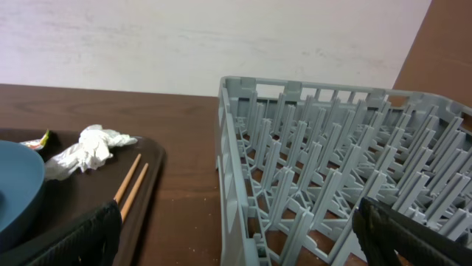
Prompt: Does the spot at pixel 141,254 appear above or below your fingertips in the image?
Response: below

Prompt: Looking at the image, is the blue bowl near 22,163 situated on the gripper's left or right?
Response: left

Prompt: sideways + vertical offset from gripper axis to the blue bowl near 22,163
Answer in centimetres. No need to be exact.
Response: left by 26 / down by 8

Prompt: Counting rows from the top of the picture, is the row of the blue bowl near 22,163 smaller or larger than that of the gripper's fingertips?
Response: smaller

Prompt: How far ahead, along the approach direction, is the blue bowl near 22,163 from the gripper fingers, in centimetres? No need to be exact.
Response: 17

